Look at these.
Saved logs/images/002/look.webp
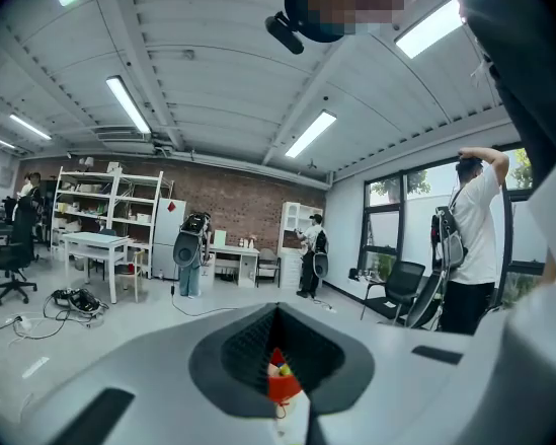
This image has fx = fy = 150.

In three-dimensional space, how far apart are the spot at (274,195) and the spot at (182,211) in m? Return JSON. {"result_m": 2.02}
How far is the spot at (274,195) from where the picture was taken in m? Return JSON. {"result_m": 3.58}
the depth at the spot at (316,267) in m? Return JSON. {"result_m": 2.57}
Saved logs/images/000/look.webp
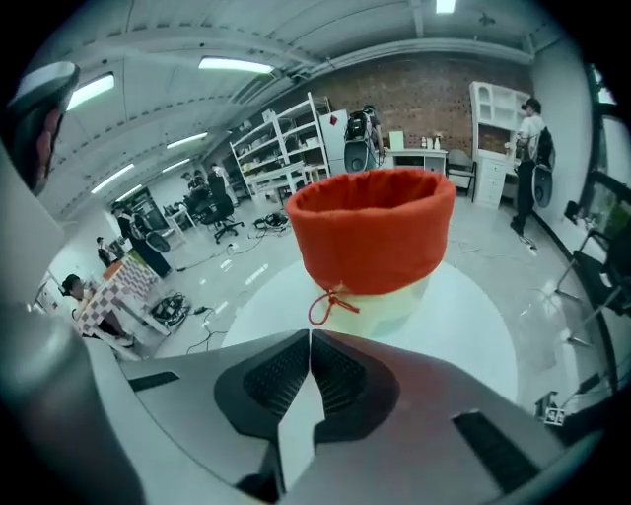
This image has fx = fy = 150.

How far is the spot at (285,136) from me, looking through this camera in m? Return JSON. {"result_m": 2.55}
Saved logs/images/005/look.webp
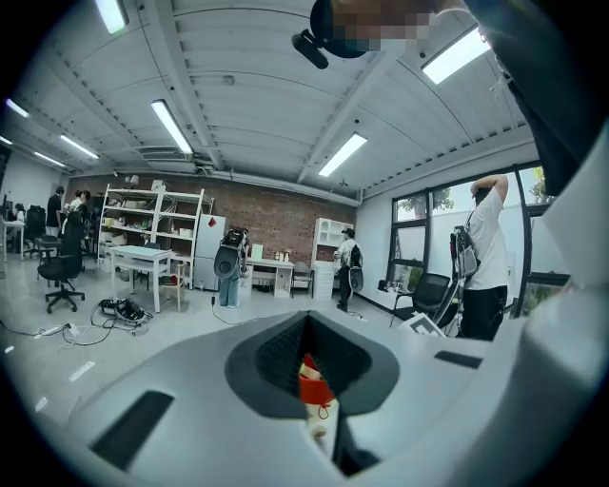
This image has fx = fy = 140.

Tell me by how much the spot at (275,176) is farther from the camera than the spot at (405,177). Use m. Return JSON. {"result_m": 1.09}
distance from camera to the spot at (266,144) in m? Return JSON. {"result_m": 2.19}
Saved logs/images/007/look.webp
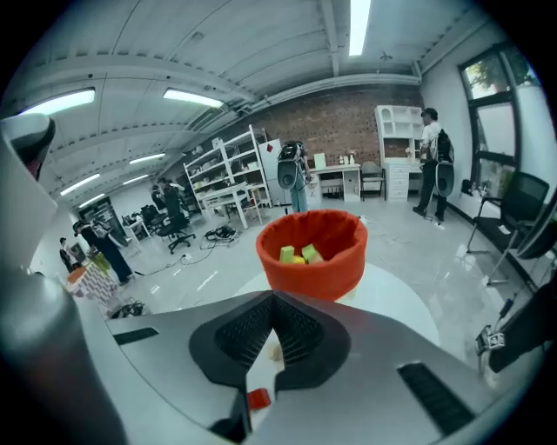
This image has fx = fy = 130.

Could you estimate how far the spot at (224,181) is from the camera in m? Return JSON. {"result_m": 3.39}
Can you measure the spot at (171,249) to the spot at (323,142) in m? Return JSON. {"result_m": 3.83}
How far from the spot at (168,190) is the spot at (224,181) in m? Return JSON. {"result_m": 1.54}
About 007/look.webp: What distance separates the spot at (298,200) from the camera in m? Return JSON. {"result_m": 2.25}
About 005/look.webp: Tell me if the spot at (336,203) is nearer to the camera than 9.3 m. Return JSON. {"result": true}
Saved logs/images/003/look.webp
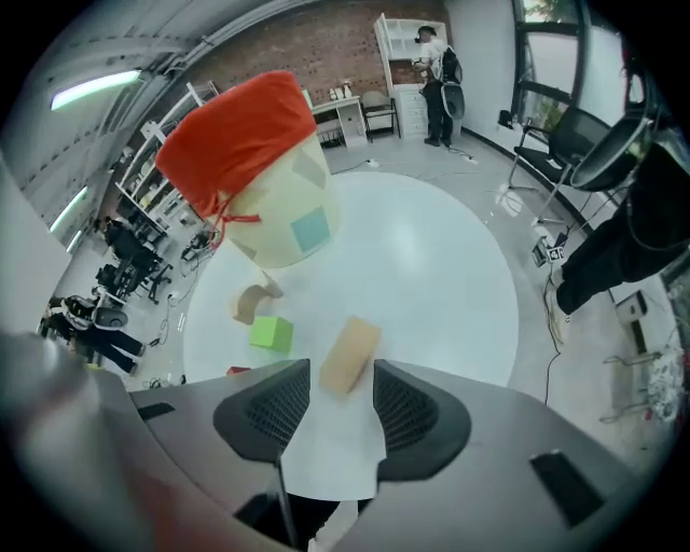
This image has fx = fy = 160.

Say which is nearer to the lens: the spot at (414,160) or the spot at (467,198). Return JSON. {"result": "spot at (467,198)"}
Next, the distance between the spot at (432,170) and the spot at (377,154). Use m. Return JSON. {"result_m": 0.77}
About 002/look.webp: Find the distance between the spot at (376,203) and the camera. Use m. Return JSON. {"result_m": 2.78}
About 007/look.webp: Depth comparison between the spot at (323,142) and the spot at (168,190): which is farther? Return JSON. {"result": "spot at (323,142)"}
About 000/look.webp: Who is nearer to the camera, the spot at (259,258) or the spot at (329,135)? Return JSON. {"result": "spot at (259,258)"}
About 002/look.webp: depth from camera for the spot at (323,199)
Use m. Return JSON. {"result_m": 4.05}
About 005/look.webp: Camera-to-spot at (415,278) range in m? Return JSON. {"result_m": 2.30}
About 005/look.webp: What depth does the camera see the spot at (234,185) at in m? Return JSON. {"result_m": 3.04}
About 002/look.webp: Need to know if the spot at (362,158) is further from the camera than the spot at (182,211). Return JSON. {"result": true}
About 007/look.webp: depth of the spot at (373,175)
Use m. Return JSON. {"result_m": 2.27}
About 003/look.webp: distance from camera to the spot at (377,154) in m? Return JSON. {"result_m": 1.71}
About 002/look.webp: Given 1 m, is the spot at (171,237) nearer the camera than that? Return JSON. {"result": false}
